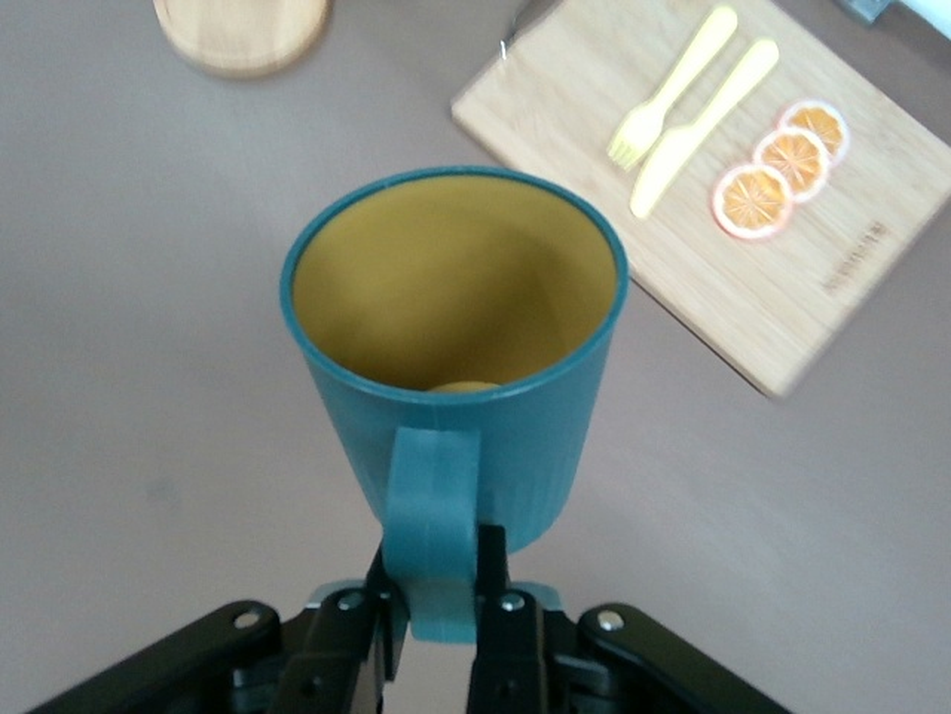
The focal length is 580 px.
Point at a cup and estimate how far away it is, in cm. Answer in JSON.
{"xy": [453, 293], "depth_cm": 18.8}
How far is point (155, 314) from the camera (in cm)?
43.6
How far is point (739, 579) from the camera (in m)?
0.425
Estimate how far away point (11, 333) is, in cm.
43.4
